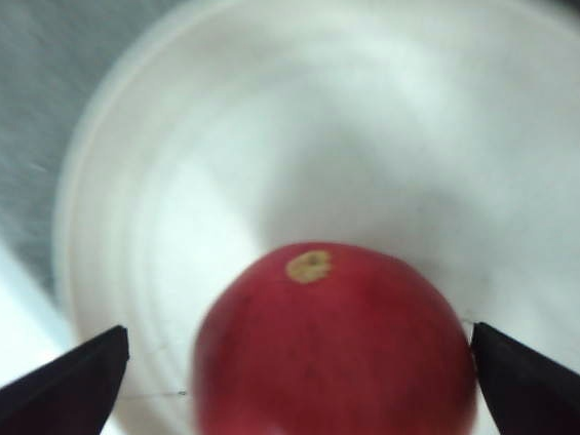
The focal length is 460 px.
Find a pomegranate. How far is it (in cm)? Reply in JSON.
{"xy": [333, 363], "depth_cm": 9.9}
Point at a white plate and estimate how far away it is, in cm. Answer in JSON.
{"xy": [374, 117], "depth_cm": 14.7}
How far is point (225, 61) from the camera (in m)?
0.14
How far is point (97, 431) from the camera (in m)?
0.10
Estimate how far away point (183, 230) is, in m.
0.17
